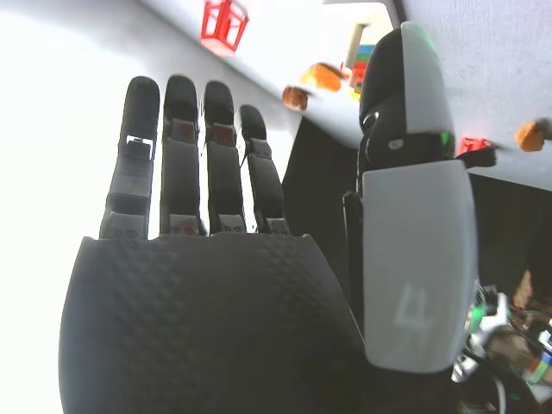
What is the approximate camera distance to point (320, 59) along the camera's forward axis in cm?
33.5

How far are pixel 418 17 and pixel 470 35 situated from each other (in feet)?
0.149

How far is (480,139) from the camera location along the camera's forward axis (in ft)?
1.418

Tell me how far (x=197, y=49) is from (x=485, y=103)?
1.456 feet

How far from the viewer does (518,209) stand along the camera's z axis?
2.629 ft

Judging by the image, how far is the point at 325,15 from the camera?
0.816ft

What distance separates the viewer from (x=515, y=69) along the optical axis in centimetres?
23.6

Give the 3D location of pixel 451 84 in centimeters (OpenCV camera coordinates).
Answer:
(19.6, -14.8, 30.1)

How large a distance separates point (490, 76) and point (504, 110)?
87 mm

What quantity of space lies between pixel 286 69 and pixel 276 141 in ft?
0.693

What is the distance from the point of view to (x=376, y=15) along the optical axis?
218 mm

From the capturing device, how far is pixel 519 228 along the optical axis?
80.2 cm

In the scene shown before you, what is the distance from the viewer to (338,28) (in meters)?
0.260

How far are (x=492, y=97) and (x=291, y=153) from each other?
1.366 ft

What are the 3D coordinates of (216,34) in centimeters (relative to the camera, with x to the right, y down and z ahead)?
(-7.3, -21.1, 31.1)

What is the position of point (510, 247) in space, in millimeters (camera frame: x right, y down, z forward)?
(716, 103, 815)

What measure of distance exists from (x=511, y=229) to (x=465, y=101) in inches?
28.01

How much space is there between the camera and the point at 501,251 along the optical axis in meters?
0.826
